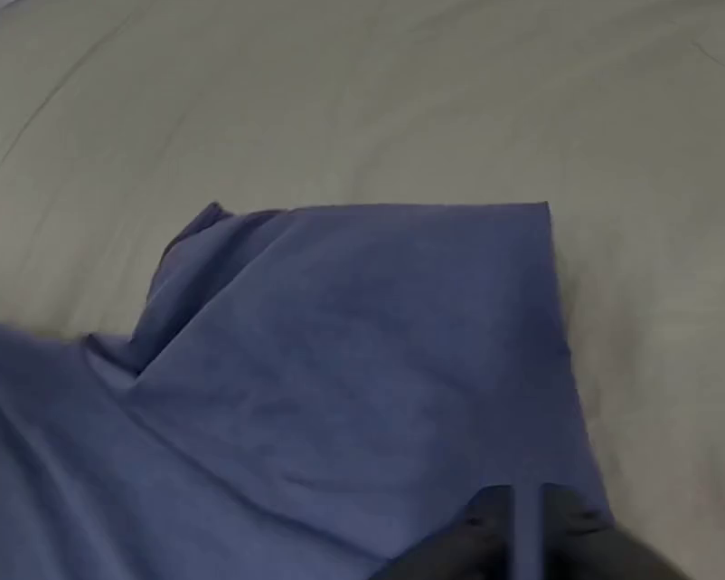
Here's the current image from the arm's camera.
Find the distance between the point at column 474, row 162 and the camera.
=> That's 24.1cm.
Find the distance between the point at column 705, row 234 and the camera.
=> That's 18.3cm.
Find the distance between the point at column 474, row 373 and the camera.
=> That's 17.0cm.
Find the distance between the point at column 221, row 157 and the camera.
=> That's 29.1cm.
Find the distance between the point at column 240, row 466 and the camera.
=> That's 18.2cm.
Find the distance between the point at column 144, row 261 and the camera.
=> That's 25.5cm.
